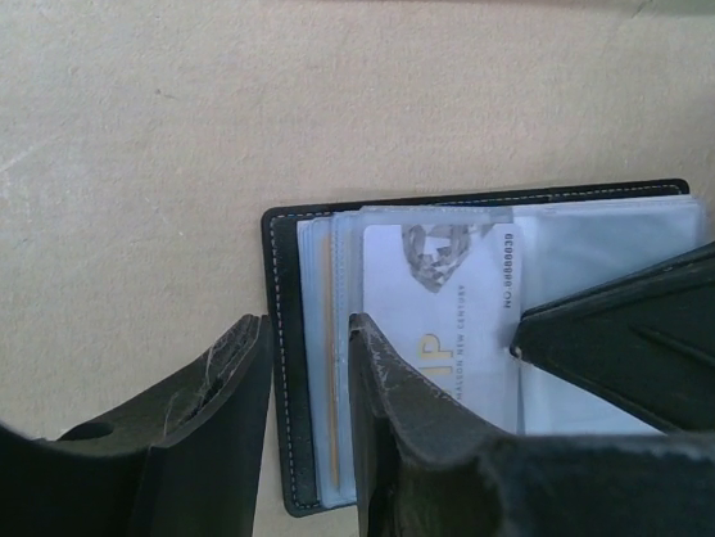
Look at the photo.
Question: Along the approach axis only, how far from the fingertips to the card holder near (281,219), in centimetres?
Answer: Still 4.3 cm.

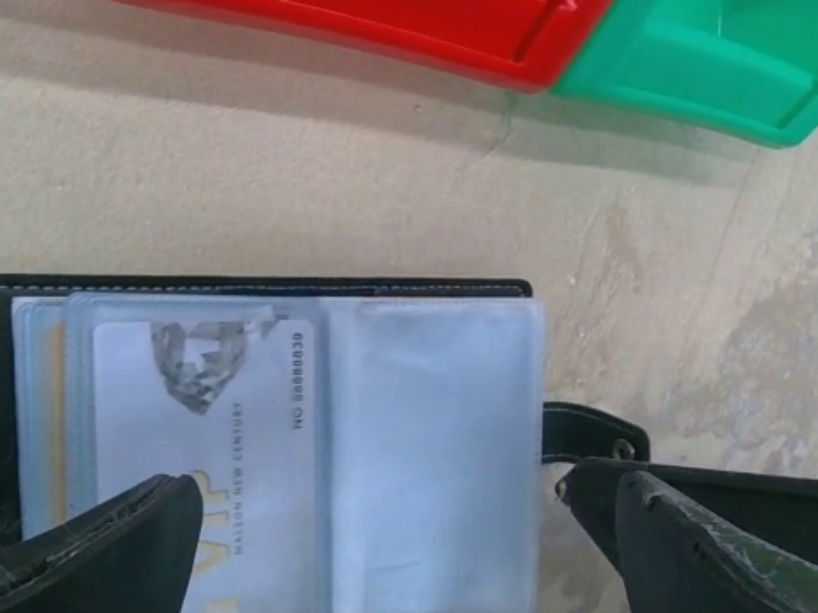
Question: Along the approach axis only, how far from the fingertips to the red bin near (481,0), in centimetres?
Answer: Still 10.6 cm.

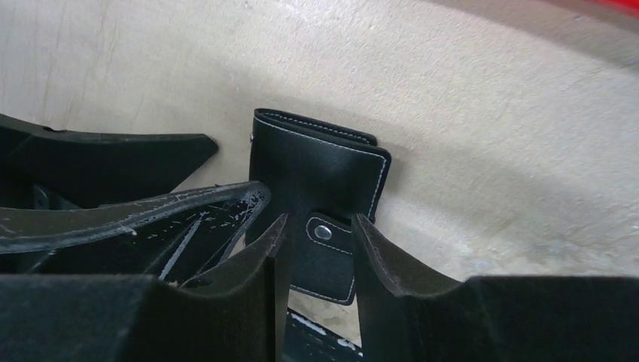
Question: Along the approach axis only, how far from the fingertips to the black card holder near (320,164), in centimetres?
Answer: Still 3.2 cm.

